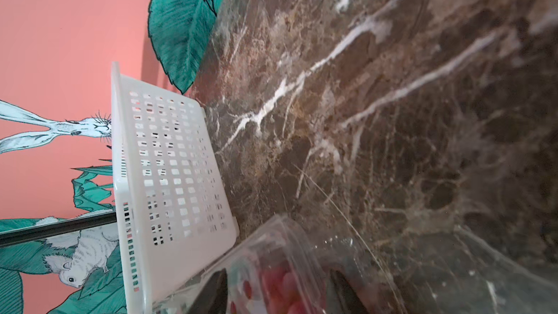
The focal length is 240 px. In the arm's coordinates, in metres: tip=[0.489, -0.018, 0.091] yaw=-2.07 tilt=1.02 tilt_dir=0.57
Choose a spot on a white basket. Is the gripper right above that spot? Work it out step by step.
White basket: pixel (175, 221)
Spot straight below the gripper: (379, 237)
Gap right in the image ≈ -0.162 m
Gap up in the image ≈ -0.025 m (as if seen from straight overhead; perspective puts the point's pixel above the landing spot)
Image right, in the arm's axes = (cos(yaw), sin(yaw)) = (cos(-2.07), sin(-2.07)) = (-0.479, -0.878)
Image up, in the arm's axes = (-sin(yaw), cos(yaw)) = (0.878, -0.479)
Move = gap right × image right + gap up × image up = -0.162 × (-0.479, -0.878) + (-0.025) × (0.878, -0.479) = (0.056, 0.154) m
Goal = tip + move = (0.489, -0.018) + (0.056, 0.154) = (0.545, 0.136) m
Distance to move = √(0.056² + 0.154²) = 0.164 m
Lined up (within 0.02 m)? 0.164 ≥ 0.02, so no
